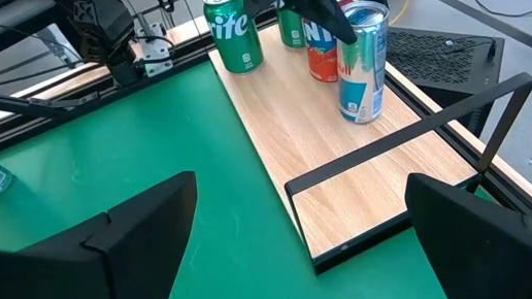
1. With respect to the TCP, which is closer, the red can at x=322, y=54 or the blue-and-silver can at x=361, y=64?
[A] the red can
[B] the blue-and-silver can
B
